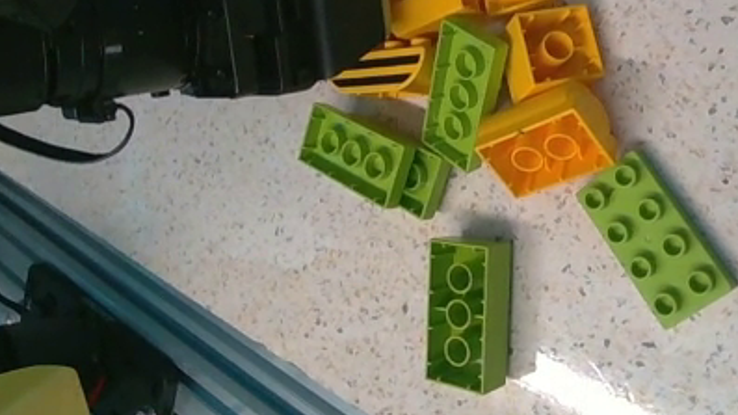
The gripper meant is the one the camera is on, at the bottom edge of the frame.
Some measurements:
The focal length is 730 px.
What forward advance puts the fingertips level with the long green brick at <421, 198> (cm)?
That'd be 23.1cm.
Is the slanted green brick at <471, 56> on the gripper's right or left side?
Confirmed: right.
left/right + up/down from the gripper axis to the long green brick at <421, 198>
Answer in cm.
Shift 0.9cm to the left and 11.1cm down.
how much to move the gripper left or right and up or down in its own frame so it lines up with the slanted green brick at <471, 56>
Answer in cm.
Shift 1.3cm to the right and 3.6cm down.
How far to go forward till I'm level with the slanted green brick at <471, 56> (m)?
About 0.222m.
